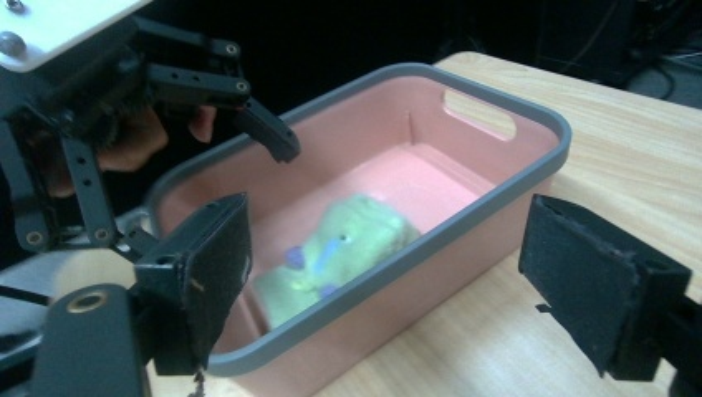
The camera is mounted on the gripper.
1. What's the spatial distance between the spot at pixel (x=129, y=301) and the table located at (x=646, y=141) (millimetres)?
around 411 mm
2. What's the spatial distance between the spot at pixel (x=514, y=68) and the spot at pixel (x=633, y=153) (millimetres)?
around 207 mm
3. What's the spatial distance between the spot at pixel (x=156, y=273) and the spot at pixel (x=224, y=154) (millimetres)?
around 267 mm
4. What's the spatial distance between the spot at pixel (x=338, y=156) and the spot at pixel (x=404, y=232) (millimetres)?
around 145 mm
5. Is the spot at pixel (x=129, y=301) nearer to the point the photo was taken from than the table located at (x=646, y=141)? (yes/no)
yes
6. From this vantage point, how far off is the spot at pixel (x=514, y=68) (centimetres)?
around 47.5 cm
